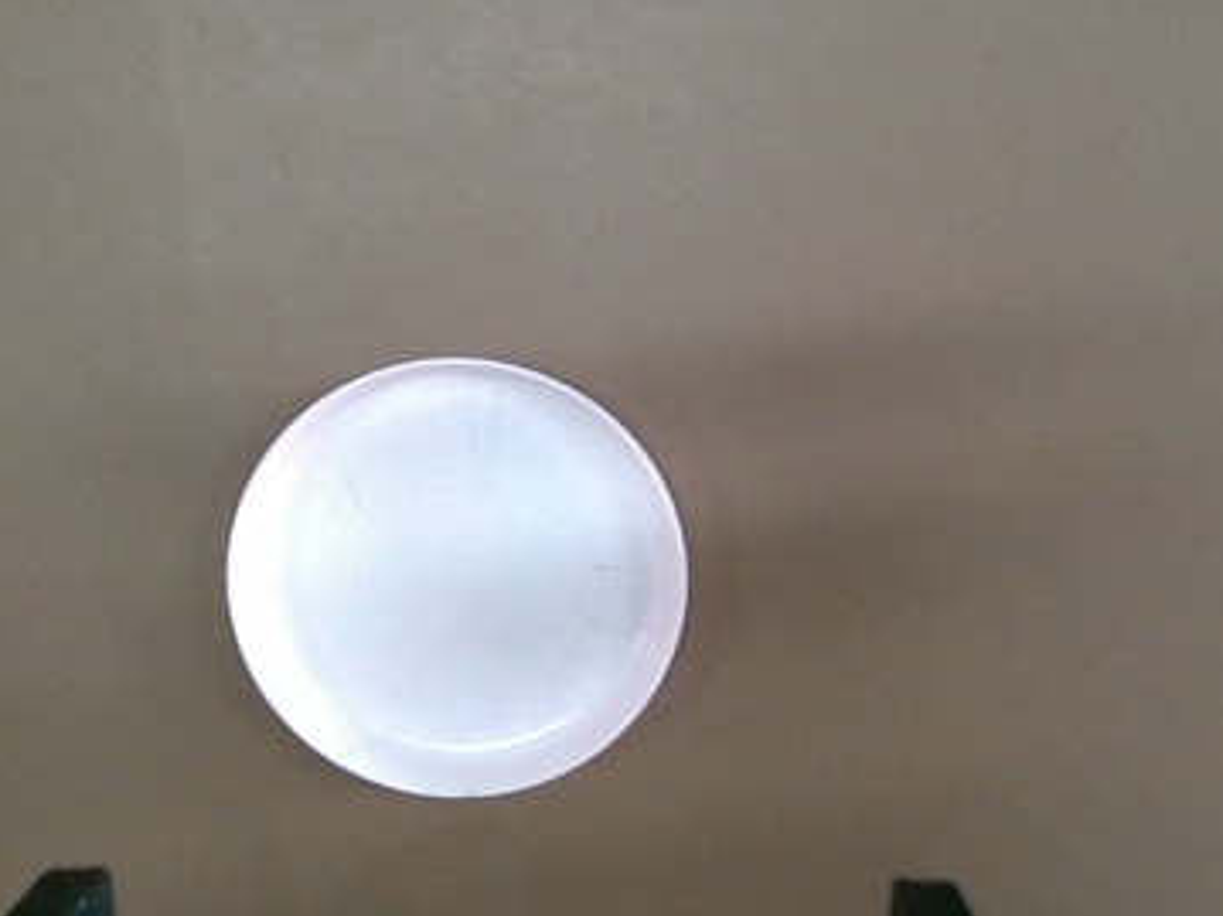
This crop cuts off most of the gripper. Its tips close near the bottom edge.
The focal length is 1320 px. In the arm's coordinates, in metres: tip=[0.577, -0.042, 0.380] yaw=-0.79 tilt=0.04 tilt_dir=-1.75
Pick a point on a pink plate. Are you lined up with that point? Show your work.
Pink plate: at (458, 570)
Where the gripper would land: (543, 440)
Offset right in the image: about -0.037 m
Offset up in the image: about -0.055 m
Image right, in the arm's axes = (cos(yaw), sin(yaw)) = (cos(-0.79), sin(-0.79)) = (0.704, -0.710)
Image up, in the arm's axes = (-sin(yaw), cos(yaw)) = (0.710, 0.704)
Move = offset right * image right + offset up * image up = -0.037 * (0.704, -0.710) + (-0.055) * (0.710, 0.704) = (-0.065, -0.012) m
Target = tip + move = (0.577, -0.042) + (-0.065, -0.012) = (0.512, -0.054) m
Length of the move = sqrt((-0.065)^2 + (-0.012)^2) = 0.066 m
Lined up (within 0.02 m)? 0.066 >= 0.02, so no
